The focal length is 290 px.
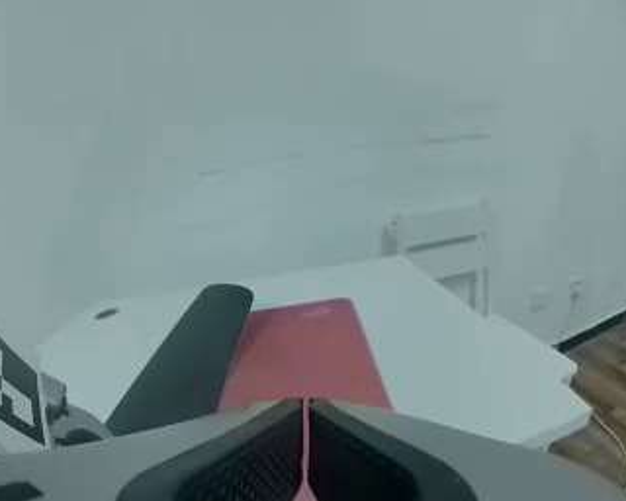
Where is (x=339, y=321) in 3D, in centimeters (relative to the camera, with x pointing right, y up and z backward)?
(4.2, -11.6, -46.7)

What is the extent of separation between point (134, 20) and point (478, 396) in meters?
1.21

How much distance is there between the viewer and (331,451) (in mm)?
85

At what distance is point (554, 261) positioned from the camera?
105.1 centimetres

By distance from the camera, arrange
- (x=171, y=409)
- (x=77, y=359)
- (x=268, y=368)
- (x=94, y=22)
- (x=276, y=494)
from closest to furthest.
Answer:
(x=276, y=494) → (x=171, y=409) → (x=268, y=368) → (x=77, y=359) → (x=94, y=22)

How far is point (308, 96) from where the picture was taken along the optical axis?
0.82 meters

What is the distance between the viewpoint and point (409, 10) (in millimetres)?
793

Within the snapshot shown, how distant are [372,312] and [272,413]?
0.42 metres

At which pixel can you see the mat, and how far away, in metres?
[298, 349], 0.410 metres

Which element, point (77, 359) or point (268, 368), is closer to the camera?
point (268, 368)

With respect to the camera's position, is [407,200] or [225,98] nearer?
[225,98]

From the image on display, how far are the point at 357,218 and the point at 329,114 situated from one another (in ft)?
1.08

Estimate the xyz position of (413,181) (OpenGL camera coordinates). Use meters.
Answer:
(0.325, 0.225, -0.912)

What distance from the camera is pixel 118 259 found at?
84.4 centimetres

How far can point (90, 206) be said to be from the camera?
800mm

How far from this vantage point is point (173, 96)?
772 mm

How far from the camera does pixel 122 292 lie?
2.837ft

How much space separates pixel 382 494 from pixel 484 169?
1.10 m
